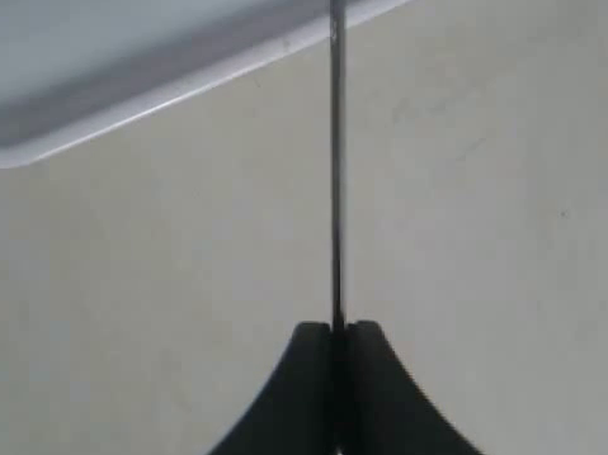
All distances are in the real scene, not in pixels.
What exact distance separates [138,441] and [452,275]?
12.5 centimetres

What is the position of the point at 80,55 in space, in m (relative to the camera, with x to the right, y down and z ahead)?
(-0.071, -0.055, 0.201)

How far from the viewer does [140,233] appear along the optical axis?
211mm

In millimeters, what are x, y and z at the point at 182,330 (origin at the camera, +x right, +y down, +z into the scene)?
(-41, 35, 217)

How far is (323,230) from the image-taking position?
8.81 inches

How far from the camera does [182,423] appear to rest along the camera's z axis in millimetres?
220

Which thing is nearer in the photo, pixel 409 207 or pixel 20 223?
pixel 20 223

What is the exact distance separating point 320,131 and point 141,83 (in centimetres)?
6.2

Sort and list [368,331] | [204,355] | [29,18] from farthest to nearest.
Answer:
[204,355] > [29,18] > [368,331]

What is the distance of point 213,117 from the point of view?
21.2 cm

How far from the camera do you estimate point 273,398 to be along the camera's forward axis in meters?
0.089

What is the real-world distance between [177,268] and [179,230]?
0.013 m

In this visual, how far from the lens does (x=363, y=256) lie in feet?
0.748

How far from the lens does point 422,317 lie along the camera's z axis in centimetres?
23.5

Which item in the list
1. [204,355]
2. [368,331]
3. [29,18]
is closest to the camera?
[368,331]

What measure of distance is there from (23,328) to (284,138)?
0.104 metres

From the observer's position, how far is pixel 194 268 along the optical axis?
0.216 meters

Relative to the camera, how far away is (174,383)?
21.9 cm

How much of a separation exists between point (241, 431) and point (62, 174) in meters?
0.148

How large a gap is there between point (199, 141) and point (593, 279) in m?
0.163

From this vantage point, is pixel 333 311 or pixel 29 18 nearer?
pixel 29 18

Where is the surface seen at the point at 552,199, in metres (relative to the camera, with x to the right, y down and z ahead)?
(0.097, -0.011, 0.241)
